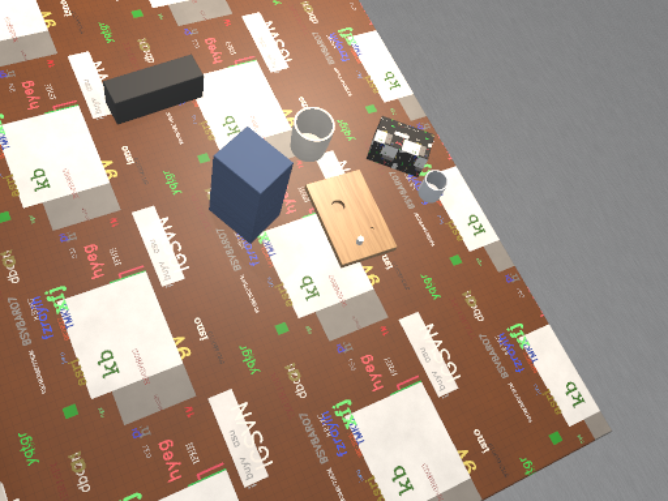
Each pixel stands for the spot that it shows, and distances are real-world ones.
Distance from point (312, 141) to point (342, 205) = 10.9 cm
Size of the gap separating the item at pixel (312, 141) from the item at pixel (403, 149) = 6.4 cm
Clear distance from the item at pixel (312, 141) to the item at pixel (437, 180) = 15.8 cm
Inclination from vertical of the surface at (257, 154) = 90 degrees
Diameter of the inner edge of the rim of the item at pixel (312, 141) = 5.6 cm
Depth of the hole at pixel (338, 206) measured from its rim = 0.9 cm
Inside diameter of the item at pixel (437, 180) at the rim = 3.3 cm
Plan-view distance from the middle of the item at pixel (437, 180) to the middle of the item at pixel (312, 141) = 20.8 cm
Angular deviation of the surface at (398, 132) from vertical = 90 degrees
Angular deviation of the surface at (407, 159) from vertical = 1 degree
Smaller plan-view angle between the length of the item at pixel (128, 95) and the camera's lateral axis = 30 degrees
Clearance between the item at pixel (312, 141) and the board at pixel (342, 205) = 3.9 cm
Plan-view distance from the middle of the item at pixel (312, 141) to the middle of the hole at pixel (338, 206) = 11.9 cm
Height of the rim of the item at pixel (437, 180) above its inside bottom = 3.8 cm
